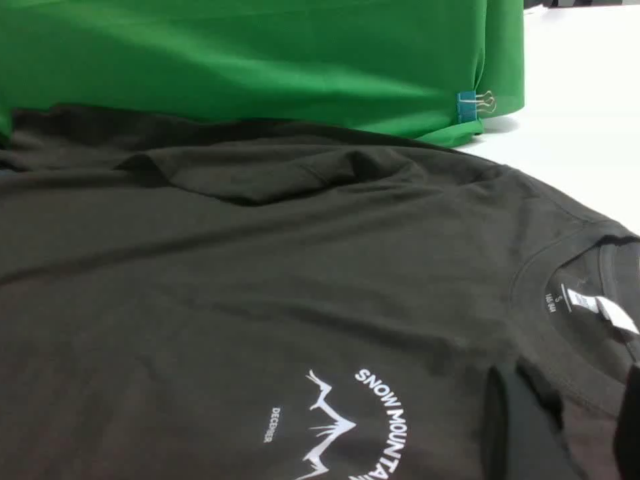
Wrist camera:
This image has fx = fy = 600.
How do pixel (382, 213) and the collar at (577, 266) compare, which is closer to the camera?
collar at (577, 266)
Can you tell how far the shirt at (244, 279) is from the camera (inches)? Digits only.
18.0
what depth is pixel (409, 50) at
(Unit: inches) Digits only.
25.1
What distance separates pixel (359, 433) from the camera (inches)? Digits only.
12.6
Compute the norm of the vector from the collar at (577, 266) to the shirt at (244, 279). (Unit: inches) Digits only.
9.6
Identify whichever of pixel (249, 85) and pixel (18, 352) lies farther from the camera.
pixel (249, 85)
How far away does pixel (609, 300) sit from the point where this was shot (inches)? Digits only.
15.4
Distance of pixel (431, 89) from the lens (inches)? Digits only.
25.9
